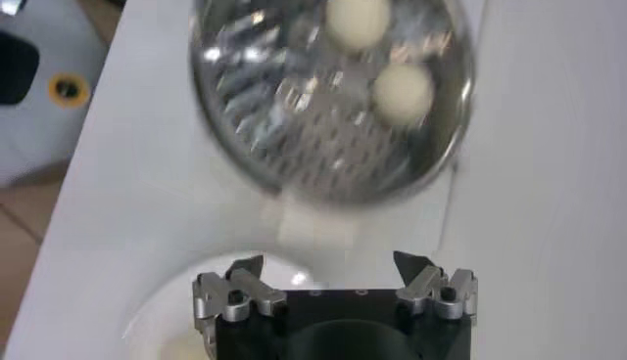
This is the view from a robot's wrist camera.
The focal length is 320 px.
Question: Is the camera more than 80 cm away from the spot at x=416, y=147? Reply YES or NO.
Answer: NO

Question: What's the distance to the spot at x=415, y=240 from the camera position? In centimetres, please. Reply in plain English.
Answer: Looks like 58.1 cm.

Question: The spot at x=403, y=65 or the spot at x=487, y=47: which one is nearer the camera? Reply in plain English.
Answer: It looks like the spot at x=403, y=65 is nearer.

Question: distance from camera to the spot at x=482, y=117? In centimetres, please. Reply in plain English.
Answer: Looks like 61.6 cm.

